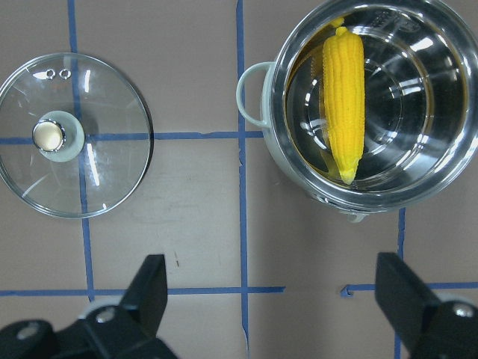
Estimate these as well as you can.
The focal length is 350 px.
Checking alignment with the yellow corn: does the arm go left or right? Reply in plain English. In the photo, the yellow corn is found to the right of the gripper.
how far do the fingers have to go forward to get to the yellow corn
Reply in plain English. The approach-axis offset between the TCP and the yellow corn is 11.1 inches.
